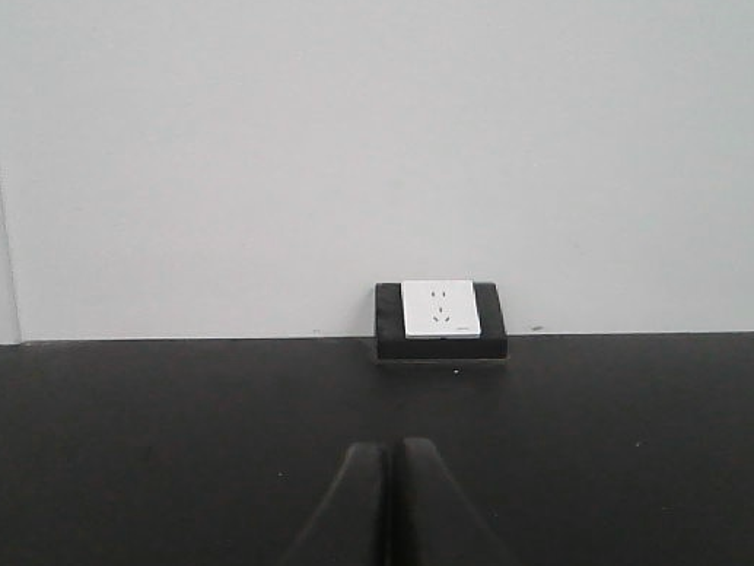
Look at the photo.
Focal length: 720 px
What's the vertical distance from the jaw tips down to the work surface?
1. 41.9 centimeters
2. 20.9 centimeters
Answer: 2.
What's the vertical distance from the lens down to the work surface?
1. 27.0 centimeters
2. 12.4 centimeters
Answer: 1.
